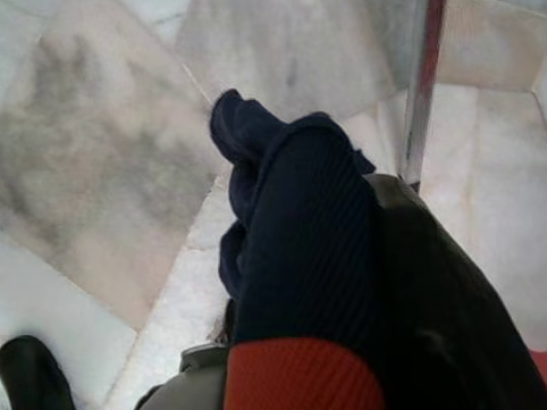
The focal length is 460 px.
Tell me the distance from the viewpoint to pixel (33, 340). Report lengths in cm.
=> 63.2 cm.
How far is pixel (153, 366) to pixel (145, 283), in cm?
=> 11.4 cm.
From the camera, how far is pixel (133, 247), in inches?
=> 25.3 in.
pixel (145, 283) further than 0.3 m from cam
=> Yes.
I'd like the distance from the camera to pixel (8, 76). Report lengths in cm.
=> 65.8 cm.
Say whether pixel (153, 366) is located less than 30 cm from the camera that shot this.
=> No.
